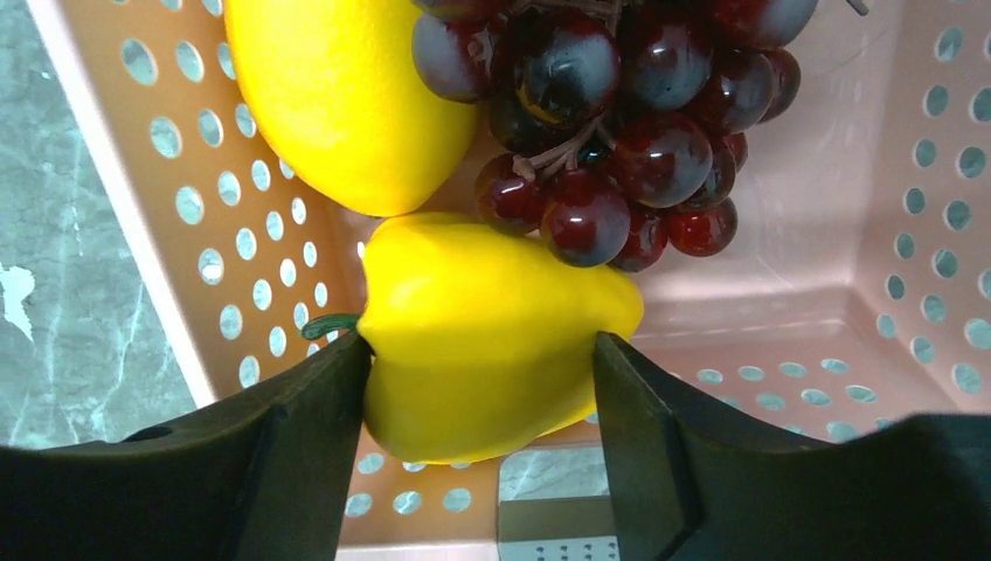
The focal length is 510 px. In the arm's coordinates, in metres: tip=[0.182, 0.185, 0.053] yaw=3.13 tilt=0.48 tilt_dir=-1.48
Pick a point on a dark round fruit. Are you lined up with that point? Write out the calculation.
Dark round fruit: at (587, 215)
Spot straight below the gripper: (485, 341)
Error right in the image: about 0.024 m
Error up in the image: about 0.046 m
Image right, in the arm's axes = (cos(yaw), sin(yaw)) = (cos(3.13), sin(3.13)) = (-1.000, 0.012)
Image up, in the arm's axes = (-sin(yaw), cos(yaw)) = (-0.012, -1.000)
Move = error right * image right + error up * image up = 0.024 * (-1.000, 0.012) + 0.046 * (-0.012, -1.000) = (-0.025, -0.046) m
Goal = tip + move = (0.182, 0.185) + (-0.025, -0.046) = (0.157, 0.139) m
Length of the move = sqrt((-0.025)^2 + (-0.046)^2) = 0.052 m
Lined up (within 0.02 m)? 0.052 >= 0.02, so no
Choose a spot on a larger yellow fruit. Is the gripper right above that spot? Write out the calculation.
Larger yellow fruit: at (369, 137)
Spot straight below the gripper: (485, 341)
Error right in the image: about -0.025 m
Error up in the image: about 0.060 m
Image right, in the arm's axes = (cos(yaw), sin(yaw)) = (cos(3.13), sin(3.13)) = (-1.000, 0.012)
Image up, in the arm's axes = (-sin(yaw), cos(yaw)) = (-0.012, -1.000)
Move = error right * image right + error up * image up = -0.025 * (-1.000, 0.012) + 0.060 * (-0.012, -1.000) = (0.024, -0.060) m
Goal = tip + move = (0.182, 0.185) + (0.024, -0.060) = (0.206, 0.125) m
Length of the move = sqrt(0.024^2 + (-0.060)^2) = 0.065 m
Lined up (within 0.02 m)? 0.065 >= 0.02, so no
